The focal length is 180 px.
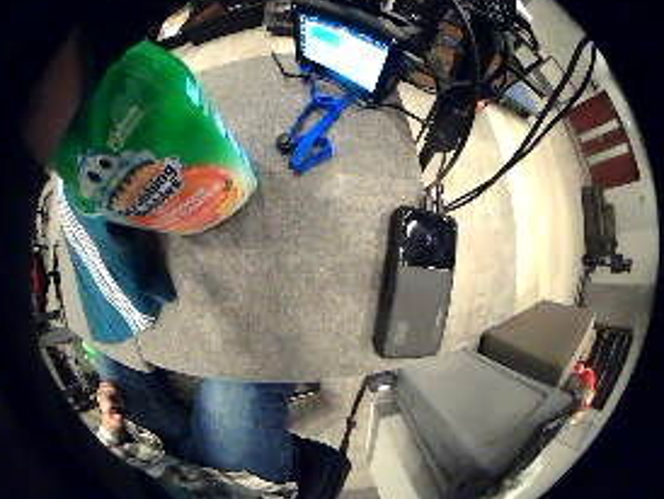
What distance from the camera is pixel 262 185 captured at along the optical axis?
171 mm

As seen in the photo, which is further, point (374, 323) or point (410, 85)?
point (410, 85)

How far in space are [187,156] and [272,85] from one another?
19.2cm

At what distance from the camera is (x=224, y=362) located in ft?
0.528

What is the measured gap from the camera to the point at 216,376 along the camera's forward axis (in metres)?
0.159

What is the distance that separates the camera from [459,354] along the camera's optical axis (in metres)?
0.744

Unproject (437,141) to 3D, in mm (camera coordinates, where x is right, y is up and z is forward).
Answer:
(119, 119, 167)

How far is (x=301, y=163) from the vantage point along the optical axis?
16.9cm

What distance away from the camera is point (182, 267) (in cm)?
16.0

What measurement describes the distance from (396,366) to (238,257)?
0.206 metres

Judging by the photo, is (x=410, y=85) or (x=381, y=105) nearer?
(x=381, y=105)

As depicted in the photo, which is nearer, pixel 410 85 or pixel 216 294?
pixel 216 294

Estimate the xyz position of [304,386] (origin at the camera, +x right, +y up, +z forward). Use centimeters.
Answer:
(-12.0, -61.7, 69.7)

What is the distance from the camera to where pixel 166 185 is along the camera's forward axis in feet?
0.226

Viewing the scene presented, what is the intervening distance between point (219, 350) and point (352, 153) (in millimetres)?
255

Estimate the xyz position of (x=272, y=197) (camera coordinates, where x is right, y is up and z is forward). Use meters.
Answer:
(-0.059, 0.051, 0.171)

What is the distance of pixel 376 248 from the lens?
179mm

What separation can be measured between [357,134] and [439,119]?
0.091 meters

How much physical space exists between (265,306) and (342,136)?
0.195m

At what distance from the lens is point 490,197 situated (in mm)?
839

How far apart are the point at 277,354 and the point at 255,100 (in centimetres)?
29.3
